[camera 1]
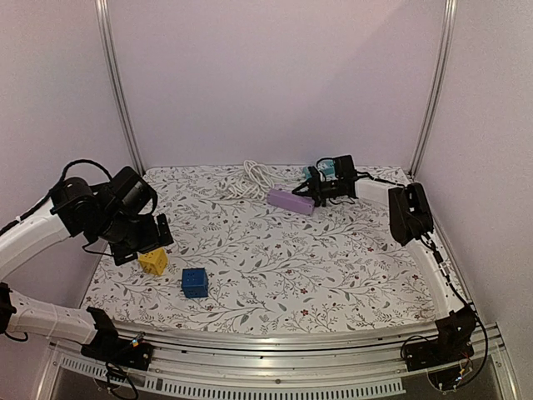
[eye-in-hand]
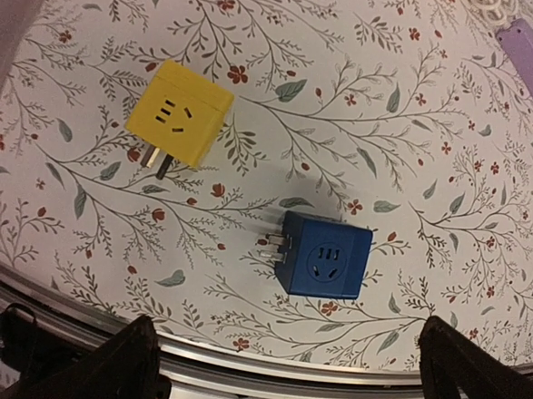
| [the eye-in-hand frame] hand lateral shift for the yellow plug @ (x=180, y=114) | Left: 7 centimetres. |
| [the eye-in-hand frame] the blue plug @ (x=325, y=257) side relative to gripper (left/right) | Right. |
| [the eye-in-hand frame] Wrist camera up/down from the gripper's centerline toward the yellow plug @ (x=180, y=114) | Up. |
